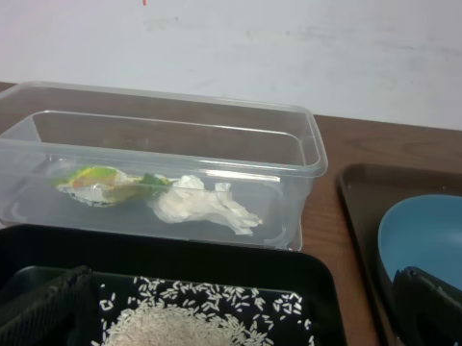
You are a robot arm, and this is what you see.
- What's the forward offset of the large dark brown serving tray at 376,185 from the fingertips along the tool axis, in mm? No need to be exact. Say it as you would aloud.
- Two hundred eighty-five millimetres
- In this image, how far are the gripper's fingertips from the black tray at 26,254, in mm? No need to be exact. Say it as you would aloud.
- Two hundred forty-two millimetres
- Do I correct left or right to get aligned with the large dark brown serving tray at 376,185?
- Right
